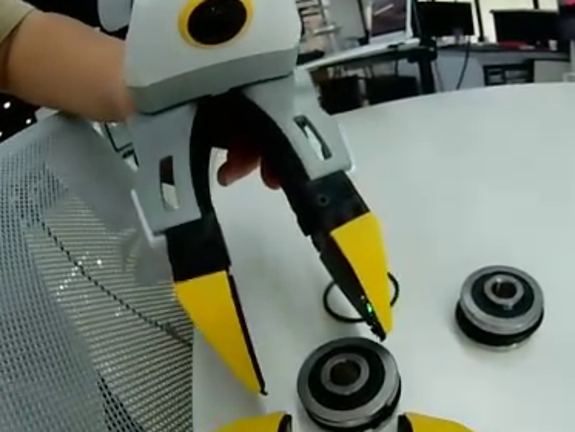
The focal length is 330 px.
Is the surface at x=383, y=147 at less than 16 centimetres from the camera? no
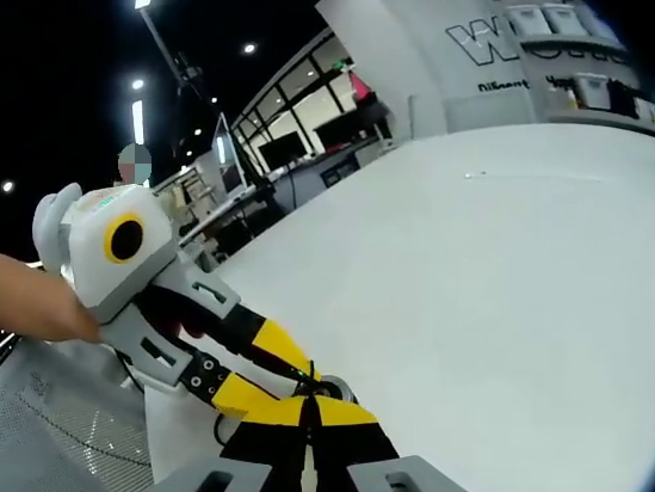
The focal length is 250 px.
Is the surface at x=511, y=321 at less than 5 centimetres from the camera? no
